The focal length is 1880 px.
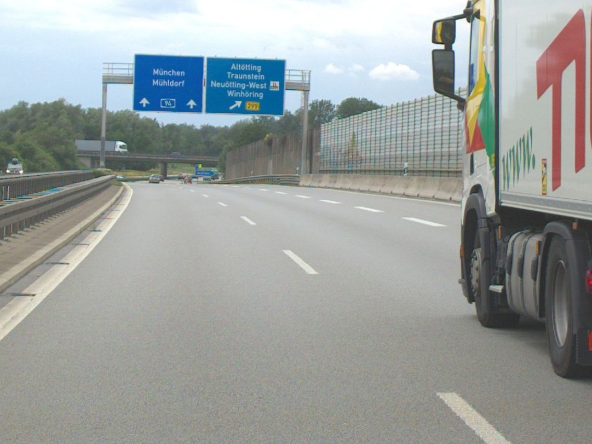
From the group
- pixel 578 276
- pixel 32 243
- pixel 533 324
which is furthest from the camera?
pixel 32 243

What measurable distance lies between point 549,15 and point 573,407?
9.93 ft

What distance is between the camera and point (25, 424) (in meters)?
11.0

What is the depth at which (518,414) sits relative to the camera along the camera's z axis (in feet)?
37.2

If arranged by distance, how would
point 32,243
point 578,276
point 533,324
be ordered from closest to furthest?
point 578,276 < point 533,324 < point 32,243

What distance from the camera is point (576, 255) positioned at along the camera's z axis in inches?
519

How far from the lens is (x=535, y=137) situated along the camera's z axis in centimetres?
1402

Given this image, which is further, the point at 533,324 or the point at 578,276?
the point at 533,324

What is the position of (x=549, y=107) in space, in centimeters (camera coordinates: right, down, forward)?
(178, -80, 1325)

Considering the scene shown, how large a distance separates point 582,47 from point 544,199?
1.85 m

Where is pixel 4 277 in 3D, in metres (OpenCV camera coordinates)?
(-3.49, 0.67, 22.39)

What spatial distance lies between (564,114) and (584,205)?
94 centimetres

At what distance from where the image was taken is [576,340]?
1310cm

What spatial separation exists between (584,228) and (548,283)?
1722 millimetres

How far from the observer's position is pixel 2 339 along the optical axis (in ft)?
52.2

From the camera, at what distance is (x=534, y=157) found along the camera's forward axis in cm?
1423

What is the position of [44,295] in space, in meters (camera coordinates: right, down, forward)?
(-2.80, 0.82, 20.81)

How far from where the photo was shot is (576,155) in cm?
1230

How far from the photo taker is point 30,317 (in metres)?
18.1

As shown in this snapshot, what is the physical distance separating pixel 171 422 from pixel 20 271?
42.2 ft

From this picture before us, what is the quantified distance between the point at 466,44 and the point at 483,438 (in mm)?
6556
